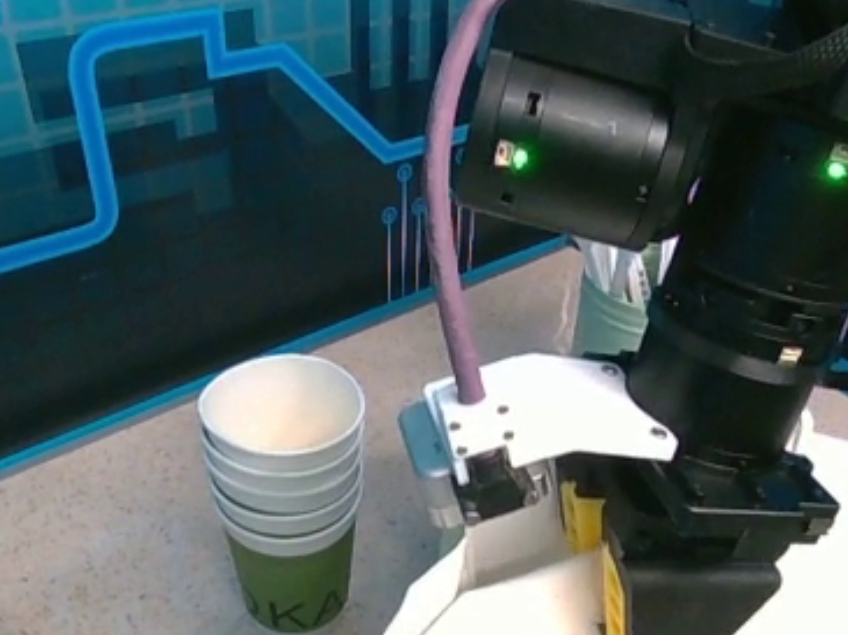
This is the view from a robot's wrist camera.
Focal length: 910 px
Operator: Ignore everything else; how wide is the top cup?
Robot: 3.4 inches.
Operator: Estimate how far from the lens the top cup is.
Robot: 20.7 inches.
